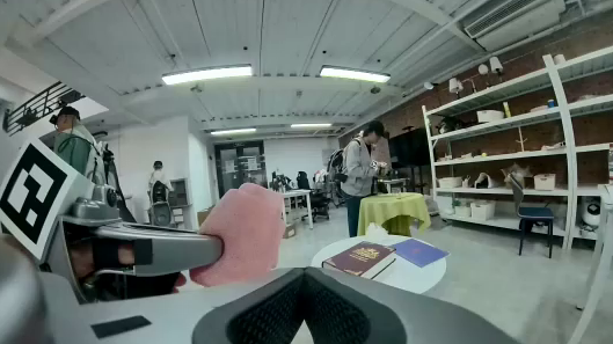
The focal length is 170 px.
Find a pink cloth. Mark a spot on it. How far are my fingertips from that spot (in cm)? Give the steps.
Where the fingertips would meet: pixel (295, 265), depth ≈ 10.7 cm
Pink cloth: pixel (246, 218), depth ≈ 17.1 cm
Ahead = object depth − fingertip depth = 17.1 − 10.7 = 6.4 cm
Right of the fingertips ≈ -5.4 cm
Down from the fingertips ≈ -1.7 cm
Distance = √(ahead² + right² + down²) = √(6.4² + (-5.4)² + (-1.7)²) = 8.5 cm
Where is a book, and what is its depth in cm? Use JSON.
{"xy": [364, 260], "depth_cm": 52.7}
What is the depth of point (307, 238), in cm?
295.2
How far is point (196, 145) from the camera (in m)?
4.109
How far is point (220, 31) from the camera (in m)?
1.614
